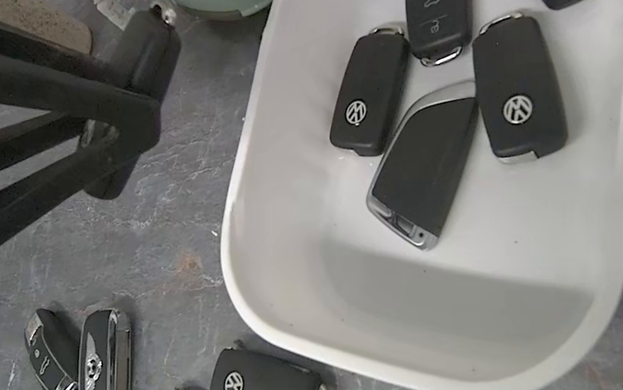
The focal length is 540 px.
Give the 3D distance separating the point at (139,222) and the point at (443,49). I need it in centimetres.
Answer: Around 23.8 centimetres.
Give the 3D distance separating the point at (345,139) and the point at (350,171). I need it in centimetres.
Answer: Around 1.8 centimetres.
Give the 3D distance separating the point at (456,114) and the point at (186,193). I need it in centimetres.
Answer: Around 19.4 centimetres.
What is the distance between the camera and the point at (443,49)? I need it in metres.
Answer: Around 0.267 metres.
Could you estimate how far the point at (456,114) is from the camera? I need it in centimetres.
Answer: Around 25.4 centimetres.
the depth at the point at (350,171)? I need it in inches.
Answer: Around 11.5 inches.
